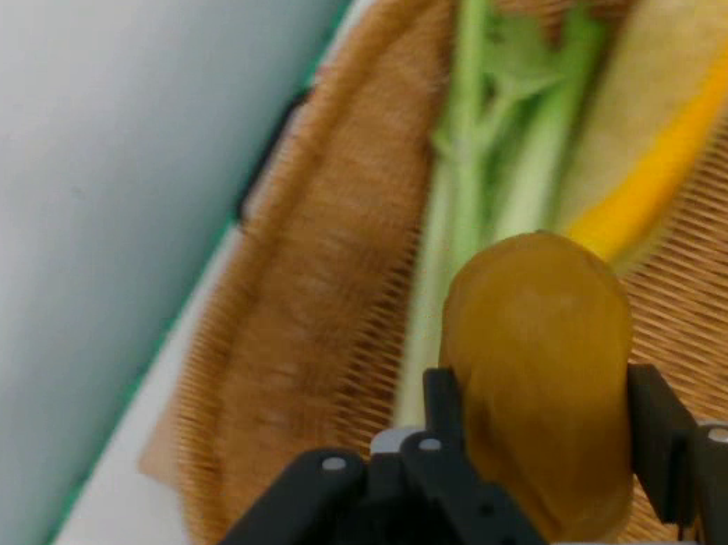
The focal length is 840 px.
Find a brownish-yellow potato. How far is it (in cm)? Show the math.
Location: (536, 338)
Edges: (461, 388), (625, 386)
Span in pixels = √((625 - 461)² + (388 - 386)²) = 164 px
Physical span ≈ 3.6 cm
Distance from the camera = focal length × physical span / span in pixels = 840 × 3.6 / 164 = 18.4 cm
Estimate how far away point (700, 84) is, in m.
0.32
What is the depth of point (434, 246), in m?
0.38
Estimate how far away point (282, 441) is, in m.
0.39
